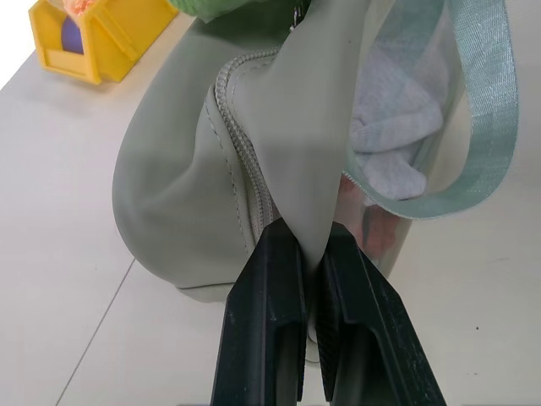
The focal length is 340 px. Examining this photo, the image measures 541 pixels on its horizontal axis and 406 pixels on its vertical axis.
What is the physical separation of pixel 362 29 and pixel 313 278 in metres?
0.069

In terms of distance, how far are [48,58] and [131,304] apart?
338 millimetres

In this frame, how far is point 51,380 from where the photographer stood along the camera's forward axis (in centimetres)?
24.0

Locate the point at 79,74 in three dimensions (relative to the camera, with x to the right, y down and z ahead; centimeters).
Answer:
(-21.5, -14.6, 37.1)

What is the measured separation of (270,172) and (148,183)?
0.048m

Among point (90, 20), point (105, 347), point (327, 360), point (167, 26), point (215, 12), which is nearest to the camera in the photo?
point (327, 360)

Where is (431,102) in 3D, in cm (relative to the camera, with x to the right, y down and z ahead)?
(9.4, -6.0, 19.5)

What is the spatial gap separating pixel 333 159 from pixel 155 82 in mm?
82

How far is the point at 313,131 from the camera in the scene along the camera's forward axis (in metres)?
0.074

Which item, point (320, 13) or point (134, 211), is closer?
point (320, 13)

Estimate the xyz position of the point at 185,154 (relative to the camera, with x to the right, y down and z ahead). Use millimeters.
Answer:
(-27, -16, 106)

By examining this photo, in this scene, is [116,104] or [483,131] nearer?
[483,131]

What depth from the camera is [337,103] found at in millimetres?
77

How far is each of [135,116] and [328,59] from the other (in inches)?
2.92

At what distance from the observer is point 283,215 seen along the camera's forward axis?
0.078m

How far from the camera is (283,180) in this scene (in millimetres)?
76

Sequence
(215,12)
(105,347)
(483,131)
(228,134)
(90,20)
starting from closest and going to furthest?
(228,134) → (215,12) → (483,131) → (105,347) → (90,20)

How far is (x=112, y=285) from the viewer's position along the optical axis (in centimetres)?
26.3

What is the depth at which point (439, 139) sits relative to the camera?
21.2 cm

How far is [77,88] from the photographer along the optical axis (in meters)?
0.410

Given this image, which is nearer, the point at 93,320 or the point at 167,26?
the point at 93,320

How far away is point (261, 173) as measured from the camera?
8.9cm
